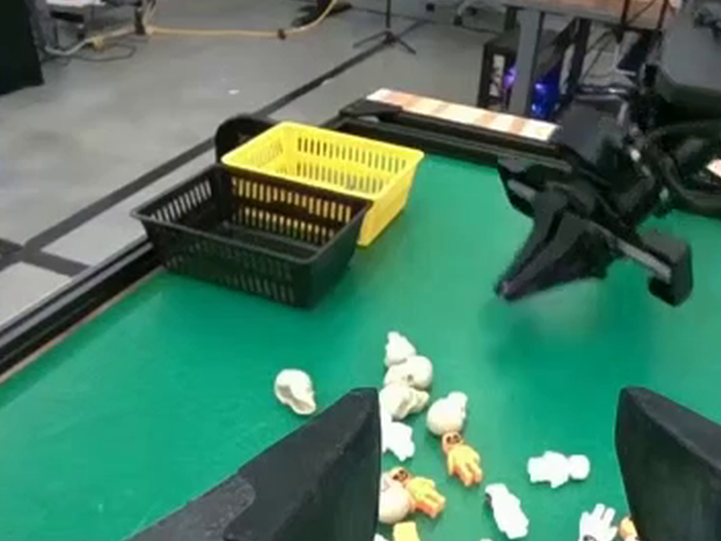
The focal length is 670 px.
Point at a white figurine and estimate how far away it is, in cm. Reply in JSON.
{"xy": [506, 507], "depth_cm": 35.4}
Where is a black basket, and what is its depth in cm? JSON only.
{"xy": [298, 230], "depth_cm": 57.1}
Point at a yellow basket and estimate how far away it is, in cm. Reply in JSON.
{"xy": [347, 164], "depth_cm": 64.8}
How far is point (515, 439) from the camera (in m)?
0.409
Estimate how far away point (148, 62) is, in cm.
324.2
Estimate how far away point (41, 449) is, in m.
0.368
